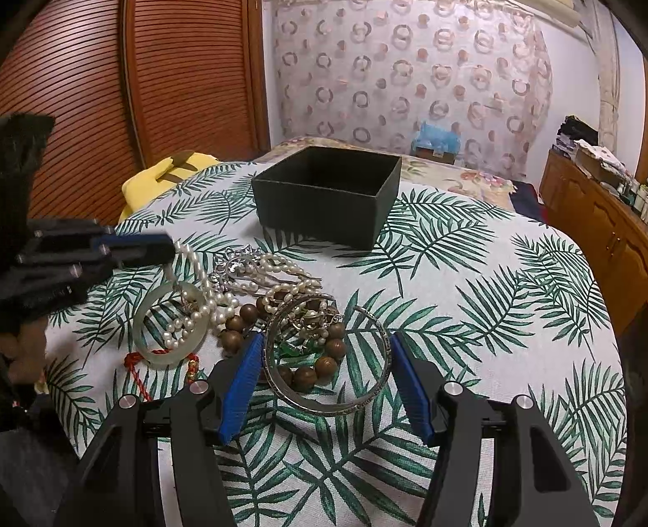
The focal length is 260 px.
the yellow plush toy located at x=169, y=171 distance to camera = 64 centimeters.
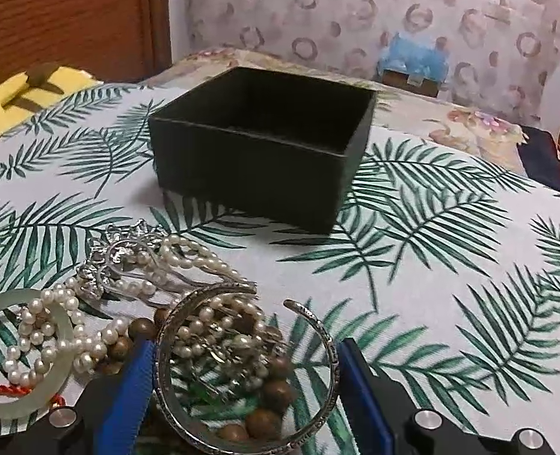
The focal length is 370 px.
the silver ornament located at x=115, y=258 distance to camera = 19 centimeters.
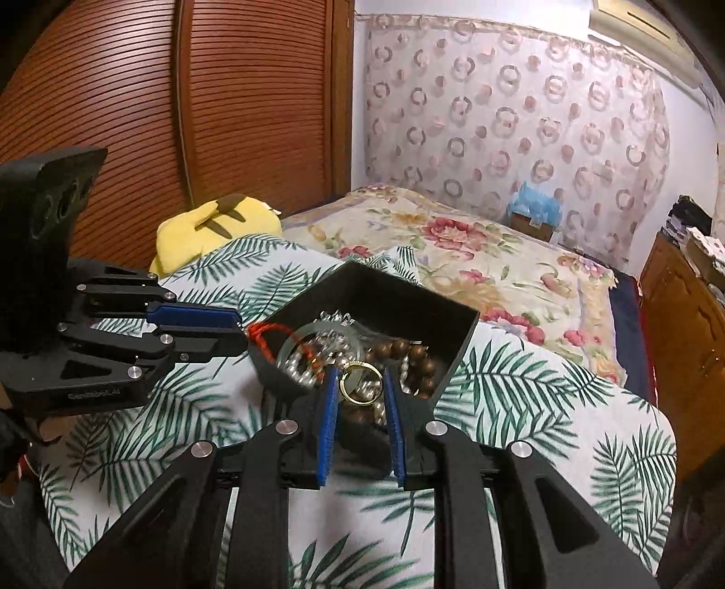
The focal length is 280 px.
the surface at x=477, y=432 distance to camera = 18 centimeters.
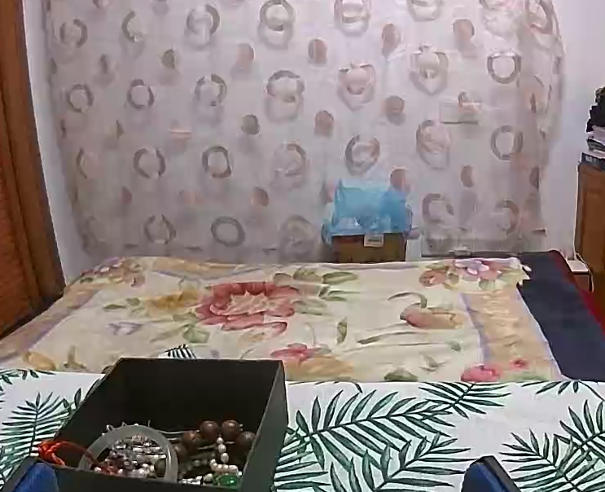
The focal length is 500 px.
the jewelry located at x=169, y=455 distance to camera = 28 centimeters.
